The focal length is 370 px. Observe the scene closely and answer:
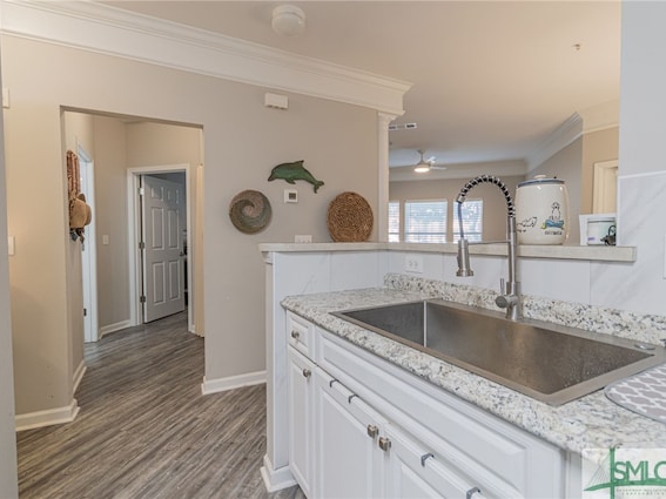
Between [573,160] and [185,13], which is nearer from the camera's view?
[185,13]

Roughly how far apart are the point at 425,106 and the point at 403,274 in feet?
9.80

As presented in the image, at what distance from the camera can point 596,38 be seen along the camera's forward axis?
2.76m

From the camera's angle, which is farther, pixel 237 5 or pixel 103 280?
pixel 103 280

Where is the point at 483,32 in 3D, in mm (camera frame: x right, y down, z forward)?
(1068, -1546, 2620)

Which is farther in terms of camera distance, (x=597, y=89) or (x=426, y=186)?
(x=426, y=186)

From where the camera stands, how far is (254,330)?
9.52ft

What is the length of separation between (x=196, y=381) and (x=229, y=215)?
1.37 meters

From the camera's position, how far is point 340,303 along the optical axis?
151cm

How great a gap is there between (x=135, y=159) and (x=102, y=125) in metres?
0.49

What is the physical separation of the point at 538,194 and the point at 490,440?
879 mm

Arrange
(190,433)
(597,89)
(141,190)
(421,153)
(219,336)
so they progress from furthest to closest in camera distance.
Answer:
1. (421,153)
2. (141,190)
3. (597,89)
4. (219,336)
5. (190,433)

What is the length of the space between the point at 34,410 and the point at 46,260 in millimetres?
937

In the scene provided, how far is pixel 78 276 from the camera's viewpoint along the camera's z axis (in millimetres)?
3088

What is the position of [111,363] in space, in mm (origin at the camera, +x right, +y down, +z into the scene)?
(-2006, 1029, 3263)

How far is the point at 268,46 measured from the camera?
9.11 ft

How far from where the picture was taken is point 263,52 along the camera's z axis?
2.82 meters

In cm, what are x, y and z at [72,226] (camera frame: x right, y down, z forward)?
(-196, -18, 271)

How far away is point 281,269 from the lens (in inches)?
64.7

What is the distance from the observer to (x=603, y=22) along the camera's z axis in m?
2.56

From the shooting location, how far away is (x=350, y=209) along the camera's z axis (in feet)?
10.7

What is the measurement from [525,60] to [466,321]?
2735mm

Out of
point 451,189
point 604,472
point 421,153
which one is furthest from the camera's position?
point 451,189
